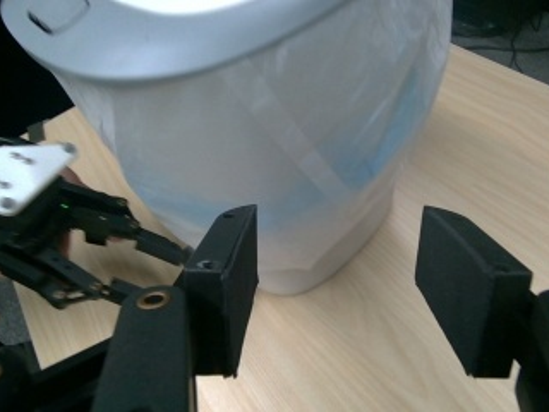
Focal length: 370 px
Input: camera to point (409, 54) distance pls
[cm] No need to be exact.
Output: ~17 centimetres
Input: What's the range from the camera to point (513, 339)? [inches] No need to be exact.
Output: ~3 inches
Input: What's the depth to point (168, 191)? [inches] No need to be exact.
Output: ~8 inches
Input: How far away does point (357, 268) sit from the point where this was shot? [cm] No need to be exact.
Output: ~34 centimetres
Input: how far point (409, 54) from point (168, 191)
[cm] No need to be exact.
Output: ~14 centimetres
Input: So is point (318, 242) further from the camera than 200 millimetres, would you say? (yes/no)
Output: Yes
